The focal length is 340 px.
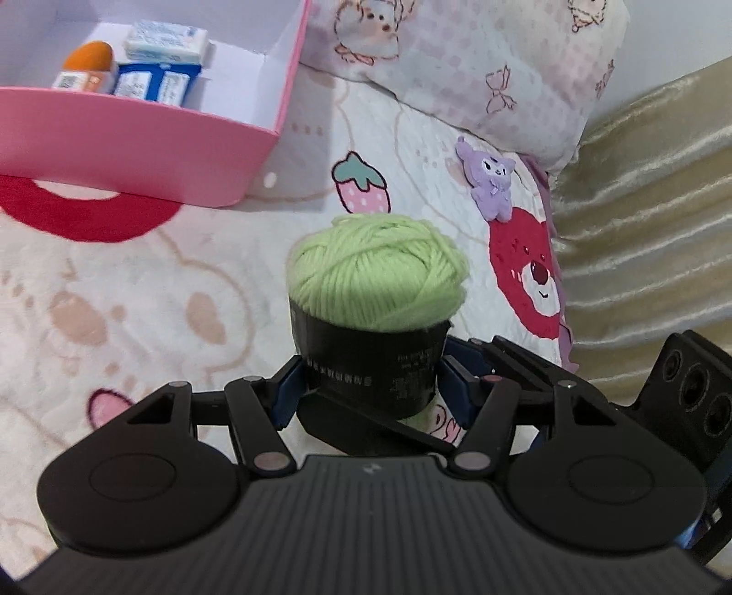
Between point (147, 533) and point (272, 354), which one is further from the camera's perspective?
point (272, 354)

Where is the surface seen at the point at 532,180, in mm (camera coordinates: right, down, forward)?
(281, -178, 522)

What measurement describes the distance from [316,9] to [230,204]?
234 millimetres

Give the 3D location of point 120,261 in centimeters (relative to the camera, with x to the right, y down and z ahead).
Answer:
(-17.4, -1.5, 19.3)

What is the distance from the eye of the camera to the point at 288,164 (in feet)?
0.961

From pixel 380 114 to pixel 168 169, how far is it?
0.267 metres

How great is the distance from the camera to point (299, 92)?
0.319m

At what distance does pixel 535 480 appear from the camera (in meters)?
0.051

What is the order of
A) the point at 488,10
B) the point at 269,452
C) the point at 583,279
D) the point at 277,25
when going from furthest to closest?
1. the point at 583,279
2. the point at 488,10
3. the point at 277,25
4. the point at 269,452

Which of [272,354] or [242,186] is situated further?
[272,354]

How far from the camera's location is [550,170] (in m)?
0.570

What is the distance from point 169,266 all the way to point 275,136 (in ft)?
0.399

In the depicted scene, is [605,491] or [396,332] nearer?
[605,491]

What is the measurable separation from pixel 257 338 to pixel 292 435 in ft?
0.247

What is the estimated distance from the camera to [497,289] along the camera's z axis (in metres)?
0.403

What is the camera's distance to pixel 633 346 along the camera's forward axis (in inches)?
23.40

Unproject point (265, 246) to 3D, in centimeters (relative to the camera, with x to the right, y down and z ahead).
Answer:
(-8.2, -3.0, 26.2)

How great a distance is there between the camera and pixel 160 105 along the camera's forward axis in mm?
132

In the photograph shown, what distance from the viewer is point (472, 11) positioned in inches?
12.34

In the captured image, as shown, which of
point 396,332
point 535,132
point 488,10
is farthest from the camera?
point 535,132

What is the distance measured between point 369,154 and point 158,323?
0.264m

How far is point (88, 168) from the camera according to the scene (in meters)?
0.166

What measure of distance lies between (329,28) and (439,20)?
139 millimetres
